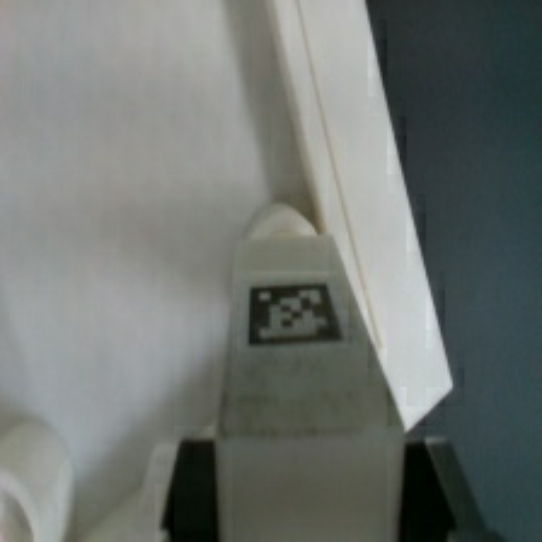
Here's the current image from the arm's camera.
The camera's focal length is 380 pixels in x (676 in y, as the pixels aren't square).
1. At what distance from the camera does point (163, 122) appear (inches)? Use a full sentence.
From the lens, point (163, 122) is about 6.0 in away.
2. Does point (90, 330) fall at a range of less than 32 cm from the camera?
Yes
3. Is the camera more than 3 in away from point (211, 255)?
Yes
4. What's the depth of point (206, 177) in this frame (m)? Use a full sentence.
Relative to the camera, point (206, 177) sits at a depth of 0.154 m.
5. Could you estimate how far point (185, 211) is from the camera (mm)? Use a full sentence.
The range from the camera to point (185, 211) is 154 mm.
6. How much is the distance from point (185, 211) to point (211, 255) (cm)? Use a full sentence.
The 3D distance between point (185, 211) and point (211, 255) comes to 1.4 cm.
